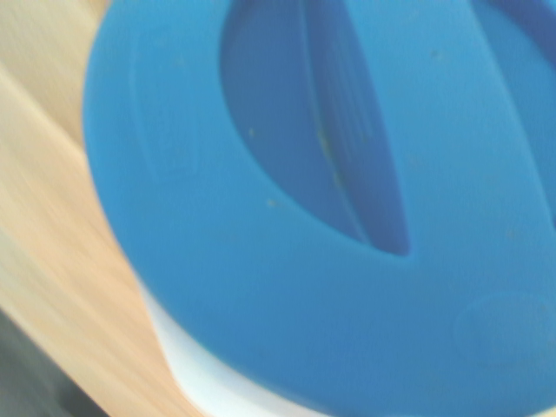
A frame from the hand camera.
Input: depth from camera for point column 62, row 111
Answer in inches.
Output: 20.8
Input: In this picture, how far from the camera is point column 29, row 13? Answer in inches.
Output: 21.3
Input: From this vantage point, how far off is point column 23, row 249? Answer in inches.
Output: 20.0
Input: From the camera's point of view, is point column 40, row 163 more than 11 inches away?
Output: yes
